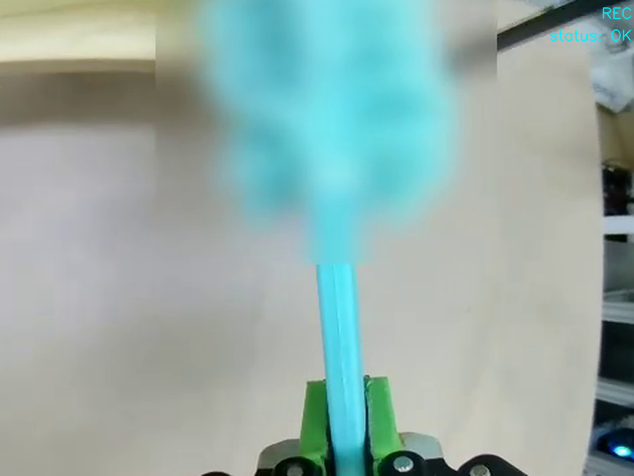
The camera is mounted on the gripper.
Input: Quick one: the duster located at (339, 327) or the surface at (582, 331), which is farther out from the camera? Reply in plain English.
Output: the surface at (582, 331)
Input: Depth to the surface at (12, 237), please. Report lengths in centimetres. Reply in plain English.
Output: Roughly 28.5 centimeters.
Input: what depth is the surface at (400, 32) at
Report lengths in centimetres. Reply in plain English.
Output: 10.9 centimeters or so.
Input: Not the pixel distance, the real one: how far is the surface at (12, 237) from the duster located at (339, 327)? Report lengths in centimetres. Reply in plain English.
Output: Somewhere around 27.3 centimeters.
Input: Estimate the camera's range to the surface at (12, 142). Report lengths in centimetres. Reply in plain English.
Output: Roughly 28.6 centimeters from the viewpoint.
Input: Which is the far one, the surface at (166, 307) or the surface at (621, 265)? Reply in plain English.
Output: Probably the surface at (621, 265).
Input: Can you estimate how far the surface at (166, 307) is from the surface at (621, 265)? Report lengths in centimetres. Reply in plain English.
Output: Around 231.4 centimeters, point to point.
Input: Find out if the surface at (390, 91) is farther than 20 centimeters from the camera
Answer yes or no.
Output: No
